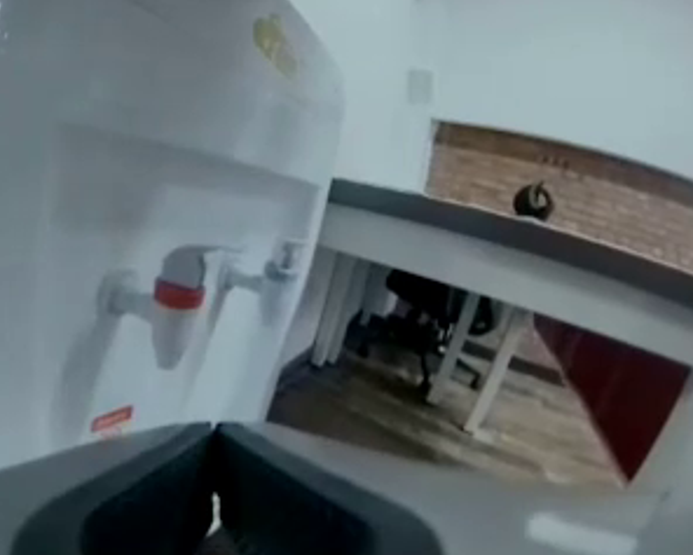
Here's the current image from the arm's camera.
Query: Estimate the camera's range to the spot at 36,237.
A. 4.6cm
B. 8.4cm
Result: B
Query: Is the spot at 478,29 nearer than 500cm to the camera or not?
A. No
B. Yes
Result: B
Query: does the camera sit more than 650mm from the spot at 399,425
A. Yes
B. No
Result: A
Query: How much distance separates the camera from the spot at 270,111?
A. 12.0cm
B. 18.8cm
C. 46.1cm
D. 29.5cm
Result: B
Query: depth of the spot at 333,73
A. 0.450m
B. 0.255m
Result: B
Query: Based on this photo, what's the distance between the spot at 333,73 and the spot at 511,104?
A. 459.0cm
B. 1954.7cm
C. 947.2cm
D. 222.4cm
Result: D
